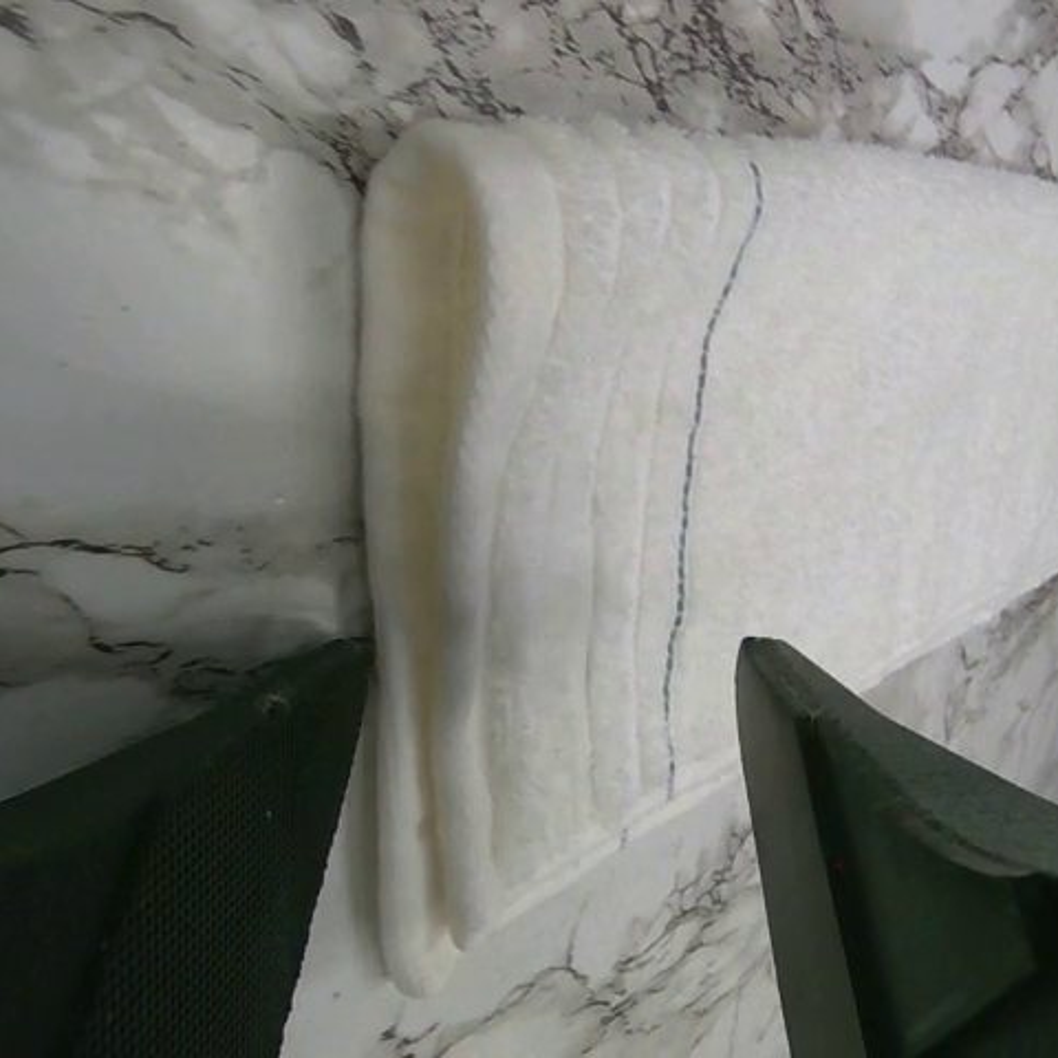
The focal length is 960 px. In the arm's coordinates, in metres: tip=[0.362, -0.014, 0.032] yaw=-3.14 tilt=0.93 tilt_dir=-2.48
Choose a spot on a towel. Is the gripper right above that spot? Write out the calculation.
Towel: at (770, 375)
Spot straight below the gripper: (484, 633)
Error right in the image ≈ 0.081 m
Error up in the image ≈ 0.031 m
Image right, in the arm's axes = (cos(yaw), sin(yaw)) = (cos(-3.14), sin(-3.14)) = (-1.000, -0.002)
Image up, in the arm's axes = (-sin(yaw), cos(yaw)) = (0.002, -1.000)
Move = error right * image right + error up * image up = 0.081 * (-1.000, -0.002) + 0.031 * (0.002, -1.000) = (-0.081, -0.031) m
Goal = tip + move = (0.362, -0.014) + (-0.081, -0.031) = (0.281, -0.045) m
Length of the move = sqrt((-0.081)^2 + (-0.031)^2) = 0.087 m
Lined up (within 0.02 m)? 0.087 >= 0.02, so no
